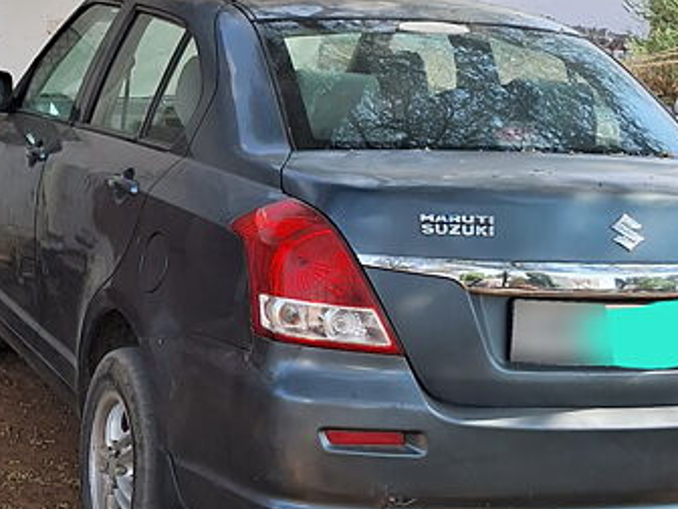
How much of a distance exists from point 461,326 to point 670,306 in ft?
1.74

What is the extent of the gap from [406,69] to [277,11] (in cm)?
44

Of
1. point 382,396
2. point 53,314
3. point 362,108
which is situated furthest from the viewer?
point 53,314

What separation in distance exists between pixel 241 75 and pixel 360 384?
1.12 metres

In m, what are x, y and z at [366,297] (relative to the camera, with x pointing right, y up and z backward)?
(0.06, -0.10, -3.63)

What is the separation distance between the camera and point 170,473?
13.2 ft

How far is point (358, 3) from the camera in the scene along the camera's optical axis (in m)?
4.86

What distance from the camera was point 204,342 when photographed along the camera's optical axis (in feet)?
12.7

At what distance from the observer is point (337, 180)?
376 centimetres

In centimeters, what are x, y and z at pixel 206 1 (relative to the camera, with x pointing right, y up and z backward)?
(-40, 76, -480)

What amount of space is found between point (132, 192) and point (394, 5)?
1.03m

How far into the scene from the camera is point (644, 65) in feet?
73.4

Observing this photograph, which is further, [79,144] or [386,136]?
[79,144]

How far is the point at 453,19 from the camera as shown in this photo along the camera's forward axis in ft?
16.0

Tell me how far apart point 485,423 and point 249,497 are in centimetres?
58

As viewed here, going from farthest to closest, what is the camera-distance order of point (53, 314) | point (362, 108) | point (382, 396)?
point (53, 314) → point (362, 108) → point (382, 396)

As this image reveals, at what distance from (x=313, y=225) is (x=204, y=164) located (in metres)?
0.63

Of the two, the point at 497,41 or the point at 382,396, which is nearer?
the point at 382,396

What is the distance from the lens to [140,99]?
16.2ft

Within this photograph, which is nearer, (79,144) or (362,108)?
(362,108)

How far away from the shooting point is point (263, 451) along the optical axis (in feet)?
12.0

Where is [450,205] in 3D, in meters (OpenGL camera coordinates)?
(0.26, 0.12, -3.71)

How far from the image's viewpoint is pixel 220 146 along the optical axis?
13.8 feet
